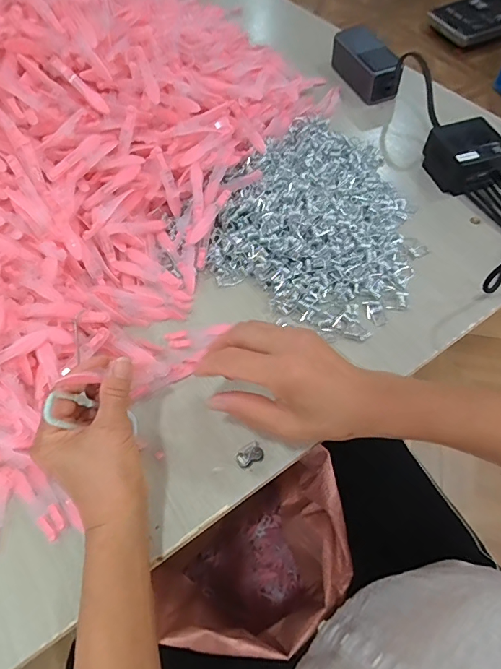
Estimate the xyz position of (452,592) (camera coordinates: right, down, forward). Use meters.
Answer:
(0.151, 0.193, 0.310)

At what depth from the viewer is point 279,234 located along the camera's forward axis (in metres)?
0.461

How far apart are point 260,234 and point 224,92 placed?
19.7cm

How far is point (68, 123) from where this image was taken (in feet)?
1.512

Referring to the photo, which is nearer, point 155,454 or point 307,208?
point 155,454

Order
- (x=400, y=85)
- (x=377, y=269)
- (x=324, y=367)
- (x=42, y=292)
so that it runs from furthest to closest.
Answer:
(x=400, y=85) → (x=377, y=269) → (x=42, y=292) → (x=324, y=367)

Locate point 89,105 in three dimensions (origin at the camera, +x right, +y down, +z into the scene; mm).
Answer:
(-184, -262, 474)

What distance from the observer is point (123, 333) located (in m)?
0.448

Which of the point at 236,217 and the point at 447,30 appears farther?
the point at 447,30

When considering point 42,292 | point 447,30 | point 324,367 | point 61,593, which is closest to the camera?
point 324,367

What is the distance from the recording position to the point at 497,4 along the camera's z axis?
1.758 m

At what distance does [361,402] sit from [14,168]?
419mm

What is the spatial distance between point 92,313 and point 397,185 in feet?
1.309

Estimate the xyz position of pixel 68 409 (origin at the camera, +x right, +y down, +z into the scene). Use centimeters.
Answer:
(-13.8, 5.7, 31.6)

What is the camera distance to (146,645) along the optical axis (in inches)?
11.41

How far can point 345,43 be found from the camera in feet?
2.044

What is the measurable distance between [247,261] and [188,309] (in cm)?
8.5

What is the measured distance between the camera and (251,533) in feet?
2.909

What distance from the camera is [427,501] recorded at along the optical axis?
572 millimetres

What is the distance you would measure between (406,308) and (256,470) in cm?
22.8

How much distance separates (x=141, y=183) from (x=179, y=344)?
0.643 feet

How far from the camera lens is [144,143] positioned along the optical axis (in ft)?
1.587

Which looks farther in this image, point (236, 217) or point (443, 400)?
point (236, 217)
